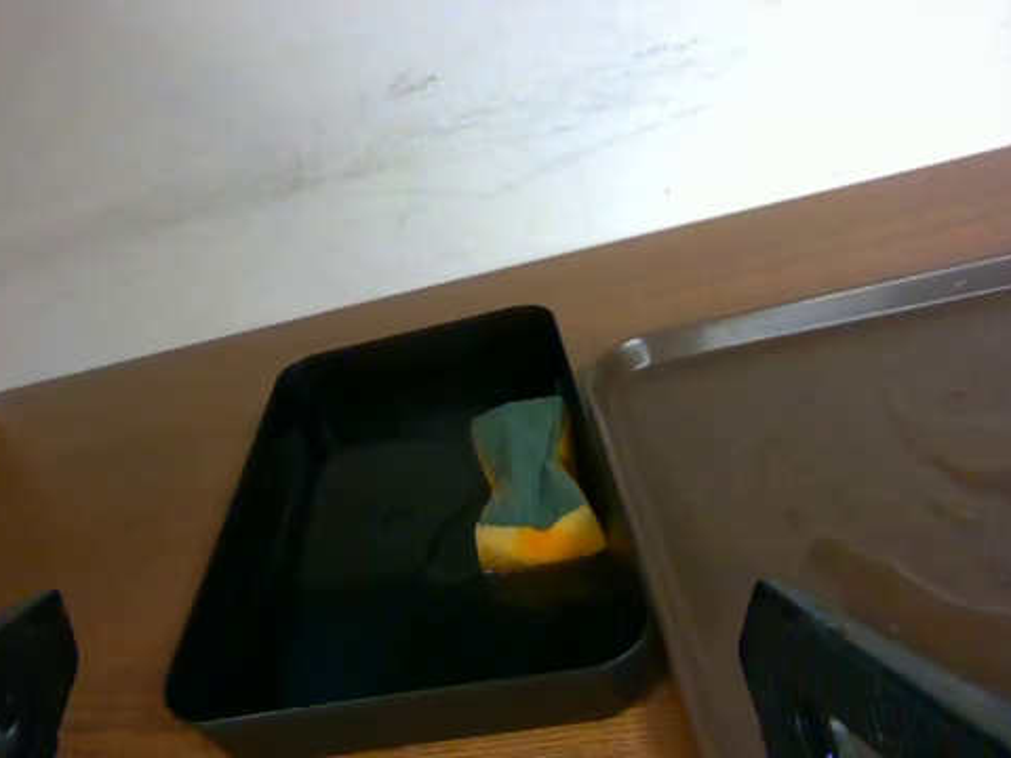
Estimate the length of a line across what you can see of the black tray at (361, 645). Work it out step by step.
Physical size ≈ 18.9 cm
Edges: (212, 559), (617, 505)
Apparent size = sqrt((617 - 212)^2 + (559 - 505)^2) = 409 px
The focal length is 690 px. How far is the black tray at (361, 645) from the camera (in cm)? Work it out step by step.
Distance = focal length * physical size / apparent size = 690 * 18.9 / 409 = 31.9 cm
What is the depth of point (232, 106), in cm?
55.3
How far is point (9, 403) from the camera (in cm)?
68.0
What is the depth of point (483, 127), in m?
0.551
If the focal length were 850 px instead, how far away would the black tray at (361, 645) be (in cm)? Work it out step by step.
Distance = focal length * physical size / apparent size = 850 * 18.9 / 409 = 39.3 cm
